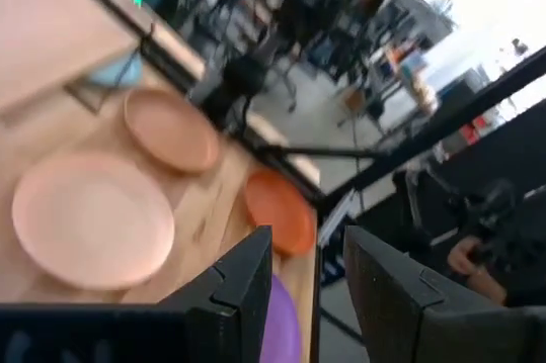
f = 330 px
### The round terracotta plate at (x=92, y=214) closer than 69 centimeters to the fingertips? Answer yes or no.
Yes

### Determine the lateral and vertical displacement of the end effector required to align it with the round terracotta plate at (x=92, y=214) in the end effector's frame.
24.9 centimeters left / 12.1 centimeters down

